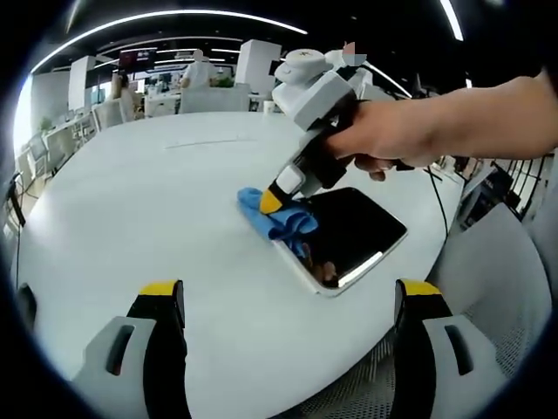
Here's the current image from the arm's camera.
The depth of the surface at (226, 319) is 0.144 meters.
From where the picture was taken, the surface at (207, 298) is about 0.157 meters away.
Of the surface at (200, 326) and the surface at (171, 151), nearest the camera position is the surface at (200, 326).
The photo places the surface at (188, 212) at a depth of 0.254 meters.
